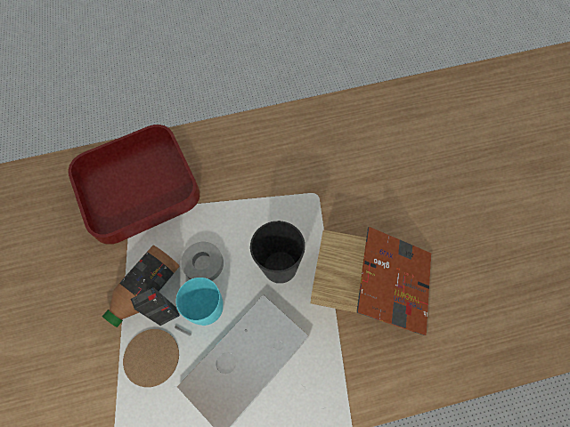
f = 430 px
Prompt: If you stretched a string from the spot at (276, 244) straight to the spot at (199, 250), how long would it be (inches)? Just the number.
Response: 5

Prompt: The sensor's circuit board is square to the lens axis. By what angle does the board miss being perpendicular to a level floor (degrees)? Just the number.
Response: 65

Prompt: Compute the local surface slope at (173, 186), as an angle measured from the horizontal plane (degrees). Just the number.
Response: 0

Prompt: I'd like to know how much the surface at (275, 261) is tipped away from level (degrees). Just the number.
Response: 0

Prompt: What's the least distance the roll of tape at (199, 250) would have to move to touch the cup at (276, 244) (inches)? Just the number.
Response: 3

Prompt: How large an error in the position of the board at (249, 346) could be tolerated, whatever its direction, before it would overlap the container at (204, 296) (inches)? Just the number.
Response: 1

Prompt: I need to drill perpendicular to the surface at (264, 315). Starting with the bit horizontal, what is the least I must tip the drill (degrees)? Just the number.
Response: 90

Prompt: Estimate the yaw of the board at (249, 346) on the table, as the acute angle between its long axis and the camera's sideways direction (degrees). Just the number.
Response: 48

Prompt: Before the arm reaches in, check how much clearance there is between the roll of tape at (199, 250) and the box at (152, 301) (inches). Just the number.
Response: 2

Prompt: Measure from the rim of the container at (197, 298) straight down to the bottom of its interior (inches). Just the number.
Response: 2

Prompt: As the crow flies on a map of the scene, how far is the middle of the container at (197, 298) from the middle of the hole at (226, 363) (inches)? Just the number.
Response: 4

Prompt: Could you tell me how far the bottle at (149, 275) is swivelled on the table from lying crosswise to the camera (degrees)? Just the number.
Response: 55

